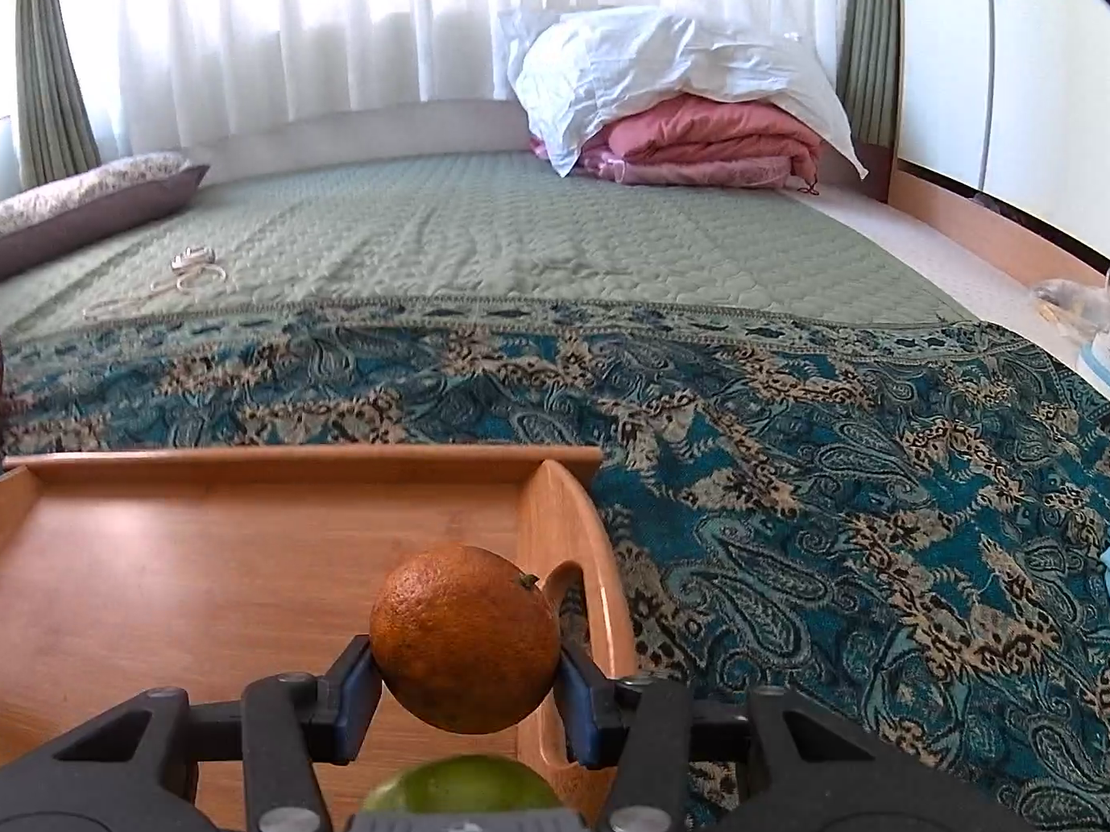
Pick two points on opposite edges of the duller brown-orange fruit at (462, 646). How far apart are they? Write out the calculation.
Physical span: about 4.1 cm
Edge pixels: (432, 727), (497, 554)
Span in the image = sqrt((497 - 432)^2 + (727 - 554)^2) = 185 px
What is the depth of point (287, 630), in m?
0.24
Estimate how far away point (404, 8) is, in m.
1.09
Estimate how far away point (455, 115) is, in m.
1.29
